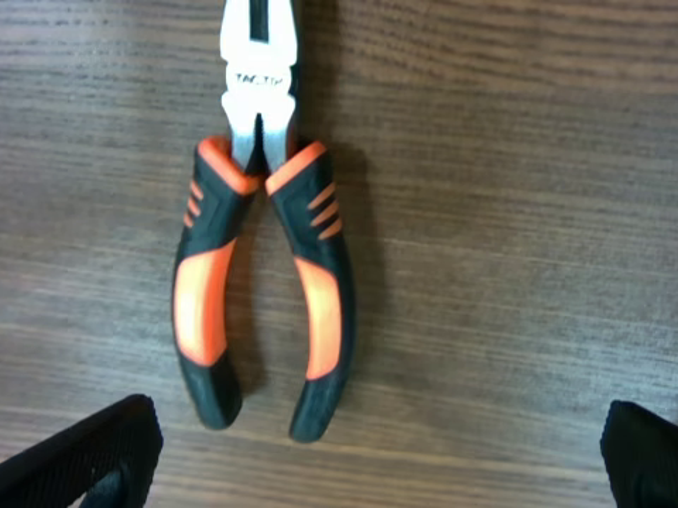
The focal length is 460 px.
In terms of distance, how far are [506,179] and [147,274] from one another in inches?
4.46

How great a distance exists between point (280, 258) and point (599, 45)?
0.103m

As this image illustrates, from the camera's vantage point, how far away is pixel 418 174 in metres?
0.125

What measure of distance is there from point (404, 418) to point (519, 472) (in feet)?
0.145

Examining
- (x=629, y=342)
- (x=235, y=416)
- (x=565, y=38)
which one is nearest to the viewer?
(x=565, y=38)

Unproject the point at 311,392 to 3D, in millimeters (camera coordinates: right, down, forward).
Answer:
(-8, 41, 136)

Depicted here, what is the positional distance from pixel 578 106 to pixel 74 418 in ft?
0.647

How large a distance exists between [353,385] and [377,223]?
0.184ft

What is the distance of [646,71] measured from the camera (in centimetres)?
10.7

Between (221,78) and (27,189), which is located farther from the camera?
(27,189)

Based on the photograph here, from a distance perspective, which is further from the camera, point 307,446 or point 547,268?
point 307,446

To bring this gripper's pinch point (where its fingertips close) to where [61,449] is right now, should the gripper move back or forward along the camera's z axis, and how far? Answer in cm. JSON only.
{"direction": "back", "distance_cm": 2.2}

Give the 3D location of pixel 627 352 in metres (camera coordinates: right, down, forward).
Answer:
(0.088, 0.030, 0.131)

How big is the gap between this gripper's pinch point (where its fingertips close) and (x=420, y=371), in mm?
54

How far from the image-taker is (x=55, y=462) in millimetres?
70

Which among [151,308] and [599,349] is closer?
[599,349]

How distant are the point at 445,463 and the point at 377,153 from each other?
4.24 inches

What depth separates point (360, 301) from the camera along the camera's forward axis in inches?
5.54

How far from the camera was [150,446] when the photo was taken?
3.76 inches

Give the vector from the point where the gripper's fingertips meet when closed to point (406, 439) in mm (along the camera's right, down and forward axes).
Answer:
(15, 29, 60)

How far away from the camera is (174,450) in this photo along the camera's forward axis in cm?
17.4

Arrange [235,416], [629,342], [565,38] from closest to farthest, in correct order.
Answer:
1. [565,38]
2. [629,342]
3. [235,416]

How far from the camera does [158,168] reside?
138 millimetres

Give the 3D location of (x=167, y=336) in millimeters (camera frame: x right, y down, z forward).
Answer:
(-56, 27, 158)

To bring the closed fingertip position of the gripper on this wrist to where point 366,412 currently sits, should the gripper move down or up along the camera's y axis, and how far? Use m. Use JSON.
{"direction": "down", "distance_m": 0.019}

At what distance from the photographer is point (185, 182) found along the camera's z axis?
0.138 metres

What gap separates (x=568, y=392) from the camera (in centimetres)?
13.9
